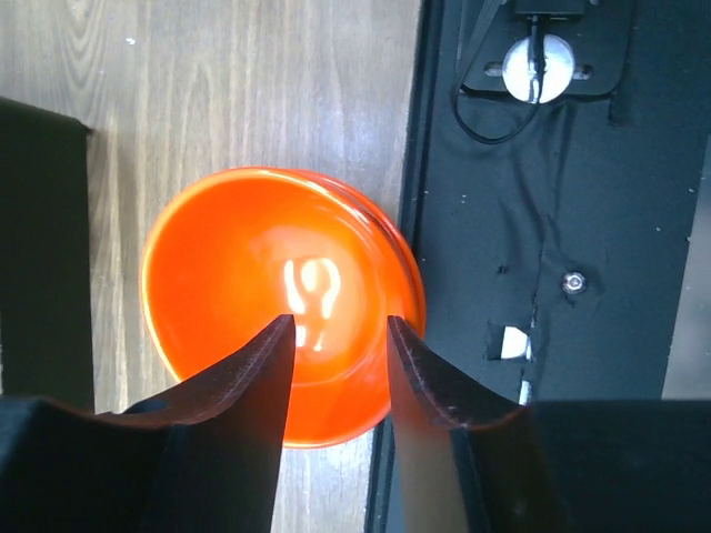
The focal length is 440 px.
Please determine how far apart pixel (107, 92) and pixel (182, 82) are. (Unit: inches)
Best guess: 1.9 in.

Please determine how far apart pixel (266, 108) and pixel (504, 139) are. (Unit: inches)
Best guess: 4.8 in.

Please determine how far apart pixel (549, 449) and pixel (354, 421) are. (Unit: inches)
Best guess: 5.7 in.

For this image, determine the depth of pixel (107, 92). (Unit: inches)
It's roughly 9.5 in from the lens.

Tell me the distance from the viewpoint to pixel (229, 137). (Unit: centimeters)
The depth is 23.1 cm.

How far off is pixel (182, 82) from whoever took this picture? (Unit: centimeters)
Looks like 23.2 cm.

